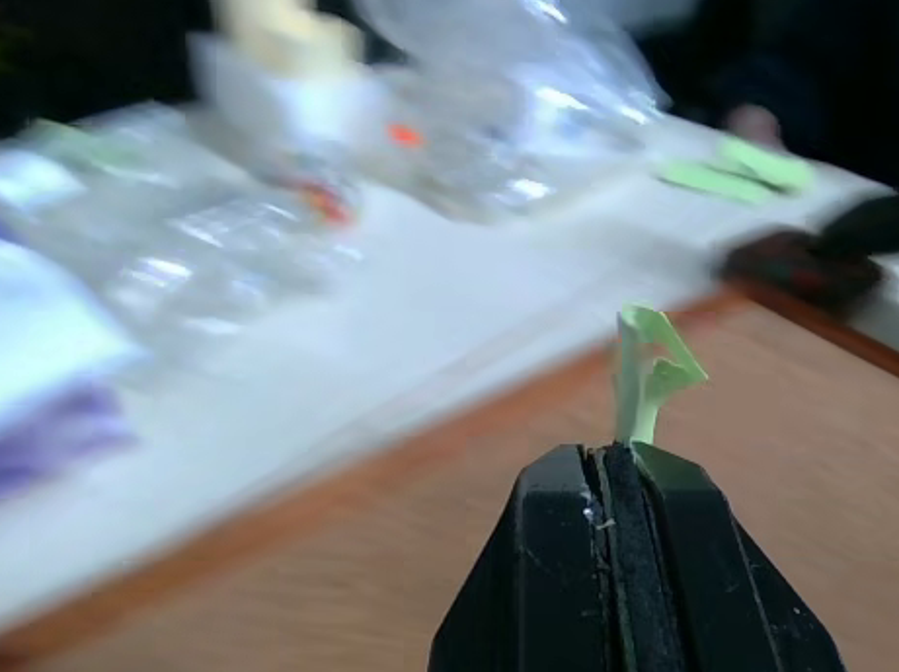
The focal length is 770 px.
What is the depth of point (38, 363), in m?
0.25
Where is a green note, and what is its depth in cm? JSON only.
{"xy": [695, 176], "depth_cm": 59.6}
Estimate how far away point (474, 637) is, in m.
0.07
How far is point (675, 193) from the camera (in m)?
0.57
